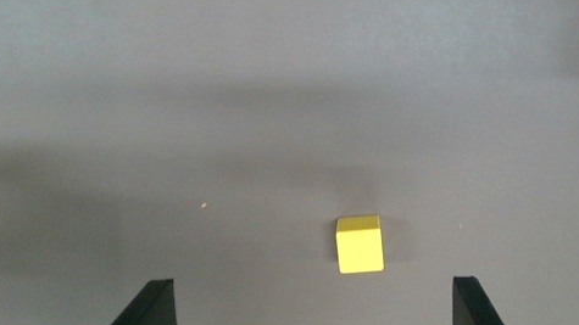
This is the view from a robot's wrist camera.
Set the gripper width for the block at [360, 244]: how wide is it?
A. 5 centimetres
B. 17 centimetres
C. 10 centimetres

A

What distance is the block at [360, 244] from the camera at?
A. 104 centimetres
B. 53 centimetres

B

